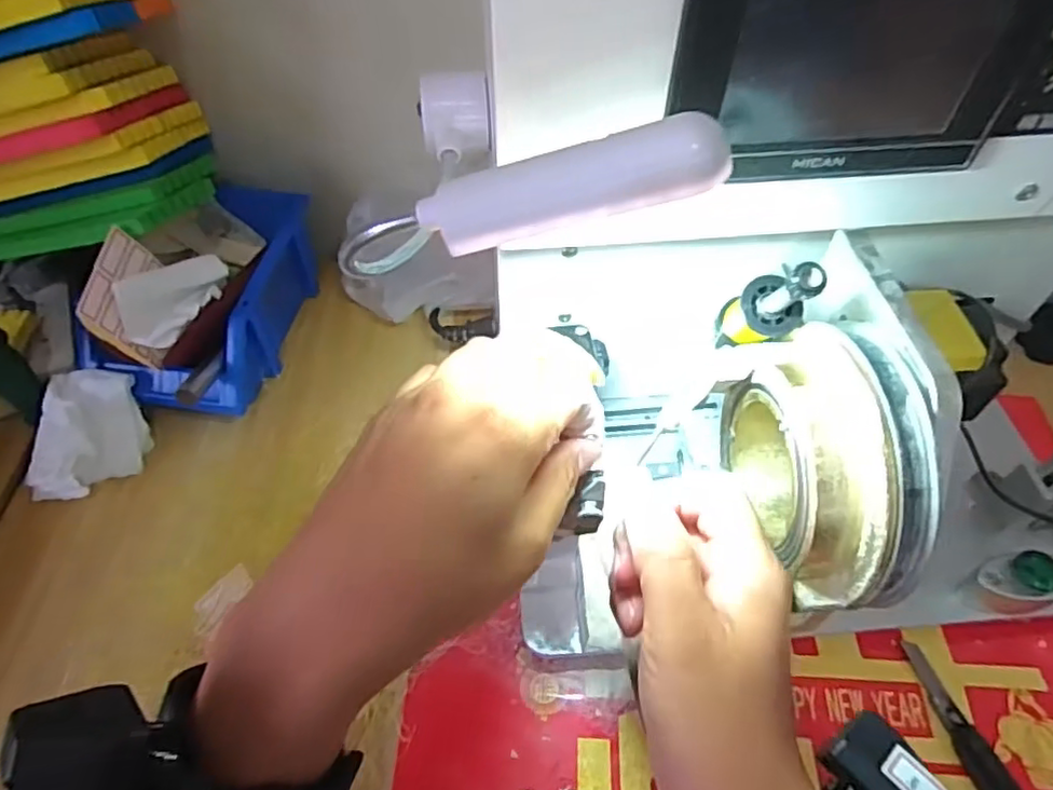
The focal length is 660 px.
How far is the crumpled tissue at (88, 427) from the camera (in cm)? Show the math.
Edge pixels: (82, 370), (82, 498)
Actual span ≈ 8.9 cm
Apparent span = 498 - 370 = 128 px
Distance from the camera = focal length × actual span / apparent span = 660 × 8.9 / 128 = 45.9 cm
